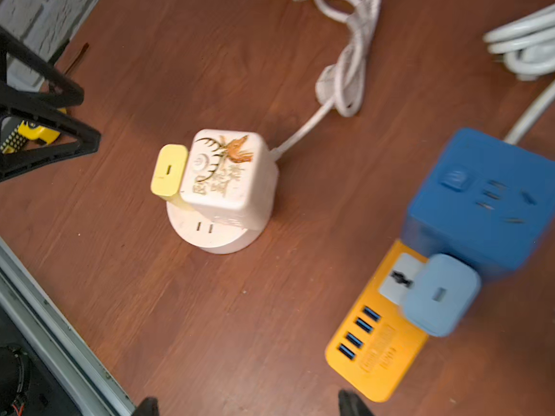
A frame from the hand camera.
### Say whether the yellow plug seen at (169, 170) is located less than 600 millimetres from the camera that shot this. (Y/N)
Y

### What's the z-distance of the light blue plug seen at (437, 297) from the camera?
191 millimetres

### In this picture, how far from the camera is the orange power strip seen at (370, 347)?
227 millimetres

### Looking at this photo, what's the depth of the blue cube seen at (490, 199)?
185 millimetres

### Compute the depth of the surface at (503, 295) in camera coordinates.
246 millimetres

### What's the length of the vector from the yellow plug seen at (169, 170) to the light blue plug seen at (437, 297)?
210 millimetres

